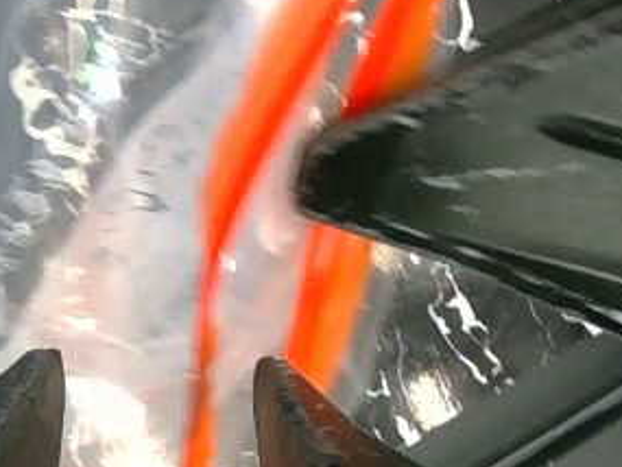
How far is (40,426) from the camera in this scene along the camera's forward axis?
0.13 m

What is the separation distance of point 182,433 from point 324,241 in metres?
0.20

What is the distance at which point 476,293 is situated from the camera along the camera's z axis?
380mm

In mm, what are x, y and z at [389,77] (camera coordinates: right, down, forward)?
(10, -22, 124)

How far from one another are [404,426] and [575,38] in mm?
273

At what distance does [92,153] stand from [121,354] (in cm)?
7.6

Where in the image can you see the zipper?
(236, 158)

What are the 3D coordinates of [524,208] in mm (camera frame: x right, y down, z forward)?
(29, -3, 124)

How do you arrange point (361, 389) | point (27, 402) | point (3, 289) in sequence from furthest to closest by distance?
point (361, 389) → point (3, 289) → point (27, 402)

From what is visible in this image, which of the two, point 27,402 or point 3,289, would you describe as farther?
point 3,289

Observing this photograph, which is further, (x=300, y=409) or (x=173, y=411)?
(x=173, y=411)

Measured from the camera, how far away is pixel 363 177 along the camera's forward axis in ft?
0.41

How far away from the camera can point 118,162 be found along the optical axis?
1.026ft

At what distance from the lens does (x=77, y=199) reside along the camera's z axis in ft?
1.00

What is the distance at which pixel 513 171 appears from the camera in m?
0.12

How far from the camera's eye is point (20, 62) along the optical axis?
297 millimetres

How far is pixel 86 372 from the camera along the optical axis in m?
0.31

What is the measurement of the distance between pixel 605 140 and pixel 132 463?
0.24 metres
